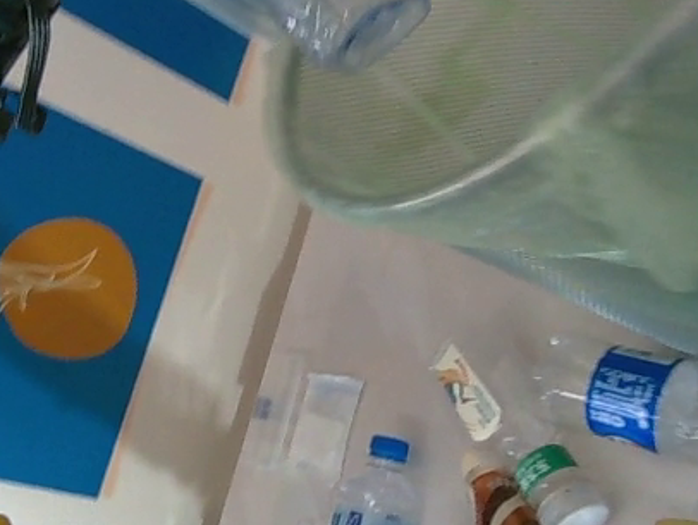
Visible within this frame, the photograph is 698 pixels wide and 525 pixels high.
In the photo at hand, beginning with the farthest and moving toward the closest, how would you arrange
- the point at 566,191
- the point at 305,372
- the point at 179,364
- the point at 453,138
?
1. the point at 179,364
2. the point at 305,372
3. the point at 453,138
4. the point at 566,191

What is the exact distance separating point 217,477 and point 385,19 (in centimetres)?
75.1

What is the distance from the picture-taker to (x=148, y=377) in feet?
2.650

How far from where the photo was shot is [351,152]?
0.344 metres

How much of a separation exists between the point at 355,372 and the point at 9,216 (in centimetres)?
41.4

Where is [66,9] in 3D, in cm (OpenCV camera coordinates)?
(-32.4, -28.8, 77.6)

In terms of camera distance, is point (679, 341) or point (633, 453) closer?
point (679, 341)

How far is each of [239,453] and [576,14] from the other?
59.1 cm

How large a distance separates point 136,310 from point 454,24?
548 millimetres

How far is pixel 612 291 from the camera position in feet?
0.957

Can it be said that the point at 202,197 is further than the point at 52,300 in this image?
Yes

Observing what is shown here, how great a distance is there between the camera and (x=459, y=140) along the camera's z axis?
409mm

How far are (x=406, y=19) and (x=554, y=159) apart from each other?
71 millimetres

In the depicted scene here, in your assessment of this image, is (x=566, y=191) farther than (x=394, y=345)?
No

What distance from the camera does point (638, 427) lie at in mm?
377

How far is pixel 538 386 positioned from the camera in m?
0.430

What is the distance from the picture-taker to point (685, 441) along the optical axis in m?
0.362

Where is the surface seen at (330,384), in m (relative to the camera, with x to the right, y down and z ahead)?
(-0.019, 0.128, 0.698)

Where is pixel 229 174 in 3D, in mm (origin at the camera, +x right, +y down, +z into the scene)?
(-157, -114, 889)

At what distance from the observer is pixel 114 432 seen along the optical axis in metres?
0.777

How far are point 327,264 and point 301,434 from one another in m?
0.207

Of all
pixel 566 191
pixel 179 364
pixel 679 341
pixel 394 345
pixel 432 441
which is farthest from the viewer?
pixel 179 364

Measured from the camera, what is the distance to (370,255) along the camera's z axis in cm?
73.9
